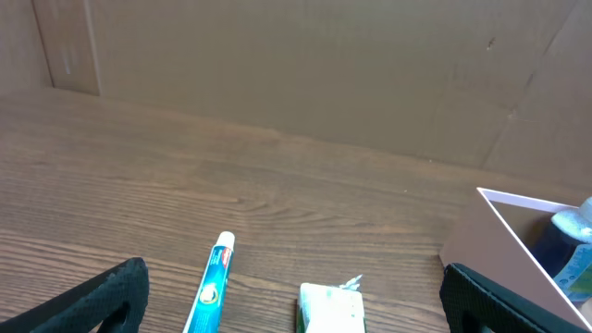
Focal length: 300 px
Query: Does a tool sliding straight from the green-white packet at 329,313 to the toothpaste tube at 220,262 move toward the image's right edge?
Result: No
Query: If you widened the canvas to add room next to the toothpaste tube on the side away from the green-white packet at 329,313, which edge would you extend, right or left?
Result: Left
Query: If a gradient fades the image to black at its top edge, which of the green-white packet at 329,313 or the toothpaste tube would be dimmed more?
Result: The toothpaste tube
